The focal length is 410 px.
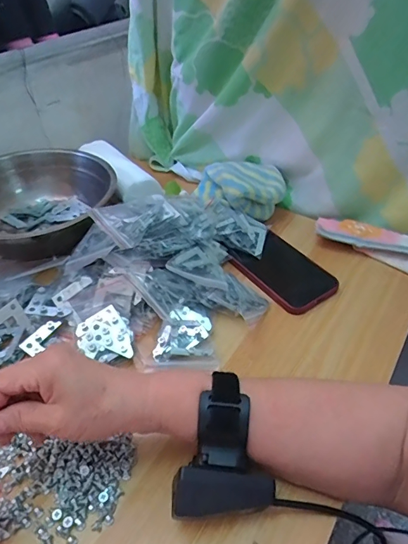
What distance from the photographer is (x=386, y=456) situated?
0.284 m

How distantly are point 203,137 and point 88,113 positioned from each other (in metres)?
0.271

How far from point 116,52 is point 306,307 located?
1.888 ft

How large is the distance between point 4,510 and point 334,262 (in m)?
0.414

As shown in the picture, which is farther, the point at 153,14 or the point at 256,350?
the point at 153,14

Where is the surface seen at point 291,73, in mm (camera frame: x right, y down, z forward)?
(110, -251, 524)

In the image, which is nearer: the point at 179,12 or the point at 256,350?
the point at 256,350

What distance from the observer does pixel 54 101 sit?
693 mm

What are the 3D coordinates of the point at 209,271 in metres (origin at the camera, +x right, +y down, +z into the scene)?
(0.006, -0.001, 0.465)

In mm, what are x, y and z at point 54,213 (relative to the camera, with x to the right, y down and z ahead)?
(-213, -84, 592)

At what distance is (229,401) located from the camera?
11.59 inches

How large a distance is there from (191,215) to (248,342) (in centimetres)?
16.1

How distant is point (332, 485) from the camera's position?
297mm

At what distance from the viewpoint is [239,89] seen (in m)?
0.545

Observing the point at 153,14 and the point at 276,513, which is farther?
the point at 153,14

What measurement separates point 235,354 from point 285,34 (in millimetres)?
383

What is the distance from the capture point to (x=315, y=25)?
1.583ft

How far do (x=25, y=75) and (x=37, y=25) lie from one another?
86 millimetres

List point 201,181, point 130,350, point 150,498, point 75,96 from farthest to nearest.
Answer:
point 75,96 → point 201,181 → point 130,350 → point 150,498

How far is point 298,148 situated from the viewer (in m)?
0.571

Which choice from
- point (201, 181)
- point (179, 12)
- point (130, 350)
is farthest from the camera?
point (201, 181)

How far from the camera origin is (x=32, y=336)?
0.425m

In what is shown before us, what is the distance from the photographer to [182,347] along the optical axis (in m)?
0.403
